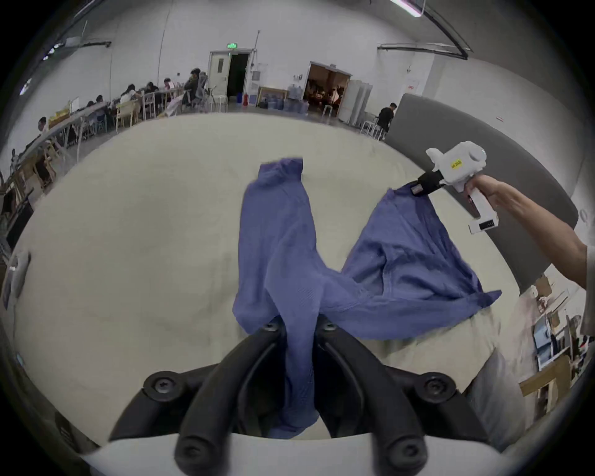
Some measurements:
Question: Is the surface at <239, 251> nearer to the point the photo was taken from than the surface at <323, 191>?
Answer: yes

Question: Is the surface at <225, 198> nearer to the point the photo was taken from than the surface at <142, 256>?
Answer: no

Question: Is the surface at <150, 214> nearer to the point the photo was taken from than the surface at <230, 285>?
Answer: no

Question: For this image, determine the depth of the surface at <193, 240>. (Unit: millimetres) Tell me briefly.
Answer: Estimated at 245 mm.

Question: Work out how far the surface at <225, 198> is from the surface at <323, 191>. (Unit: millimetres) Tell me briefly.
Answer: That's roughly 235 mm.

Question: Distance between the surface at <142, 256> and the surface at <150, 214> please
(Unit: millimetres) Tell me briefly.
Answer: I get 104 mm.

